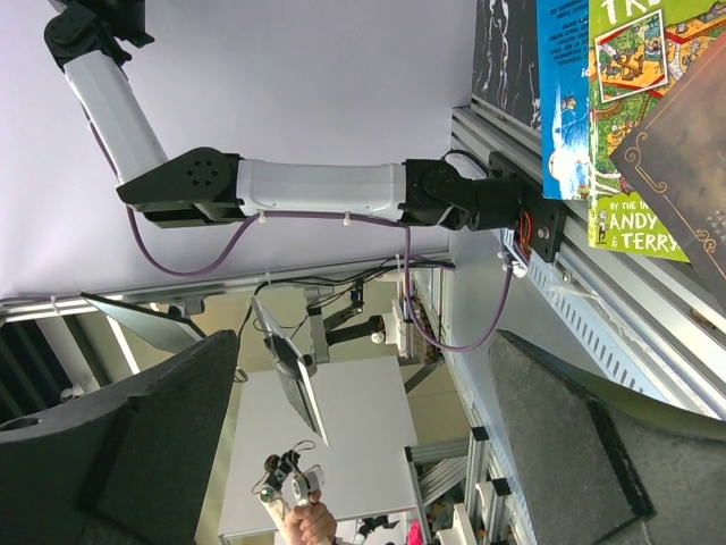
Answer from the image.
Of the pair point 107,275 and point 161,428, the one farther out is point 107,275.
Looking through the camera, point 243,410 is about 2.8 m away.
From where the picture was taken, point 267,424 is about 2.7 m away.
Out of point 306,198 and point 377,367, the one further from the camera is point 377,367.
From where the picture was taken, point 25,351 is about 2.4 m away.
